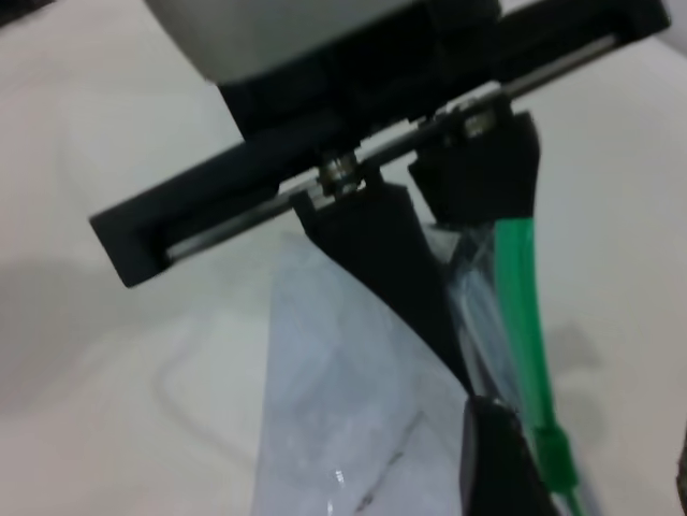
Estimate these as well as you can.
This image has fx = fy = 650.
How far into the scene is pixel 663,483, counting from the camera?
0.301 m
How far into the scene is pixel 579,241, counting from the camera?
0.377 m
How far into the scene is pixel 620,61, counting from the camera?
0.444 m
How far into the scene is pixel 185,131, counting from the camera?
0.495 m
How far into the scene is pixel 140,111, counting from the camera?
0.519 m
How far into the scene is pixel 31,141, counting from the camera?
0.527 m
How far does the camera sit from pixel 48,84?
0.562 m
